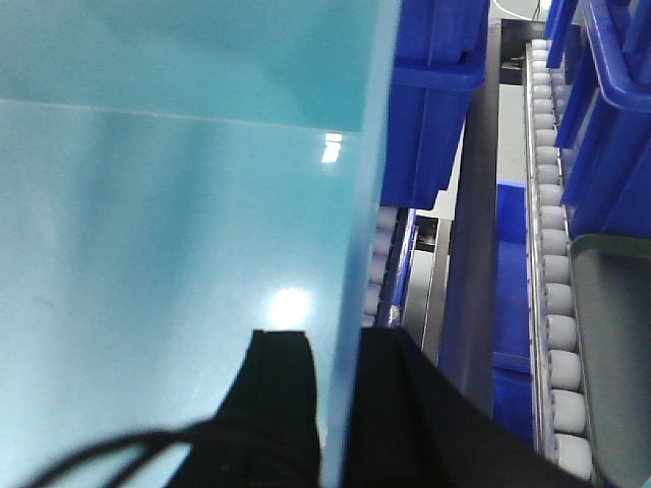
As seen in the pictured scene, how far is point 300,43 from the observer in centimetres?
23.4

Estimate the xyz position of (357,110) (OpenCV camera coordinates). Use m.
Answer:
(0.016, -0.058, 0.250)

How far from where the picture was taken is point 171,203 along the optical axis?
216 mm

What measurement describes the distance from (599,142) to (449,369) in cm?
25.5

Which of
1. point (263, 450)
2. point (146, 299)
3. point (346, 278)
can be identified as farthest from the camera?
point (146, 299)

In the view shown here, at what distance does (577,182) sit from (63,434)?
0.485 metres

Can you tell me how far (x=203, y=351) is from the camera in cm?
20.9

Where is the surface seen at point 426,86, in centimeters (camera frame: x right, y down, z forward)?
(8.5, -11.8, 42.3)

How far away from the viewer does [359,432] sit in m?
0.084

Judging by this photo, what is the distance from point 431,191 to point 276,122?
1.018 feet

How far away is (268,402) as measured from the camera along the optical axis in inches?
3.41

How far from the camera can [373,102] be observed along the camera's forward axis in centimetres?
11.8

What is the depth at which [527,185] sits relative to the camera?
2.054 ft

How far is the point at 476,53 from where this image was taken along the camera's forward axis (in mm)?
415

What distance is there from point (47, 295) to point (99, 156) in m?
0.064

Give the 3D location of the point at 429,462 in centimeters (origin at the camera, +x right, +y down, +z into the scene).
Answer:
(1.5, 3.4, 7.3)

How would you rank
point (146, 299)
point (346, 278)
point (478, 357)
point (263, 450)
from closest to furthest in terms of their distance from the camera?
point (263, 450) < point (346, 278) < point (146, 299) < point (478, 357)

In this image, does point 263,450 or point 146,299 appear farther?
point 146,299

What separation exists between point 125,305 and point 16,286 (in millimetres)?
46

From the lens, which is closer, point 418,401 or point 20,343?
point 418,401

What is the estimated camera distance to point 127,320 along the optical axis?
0.690 ft
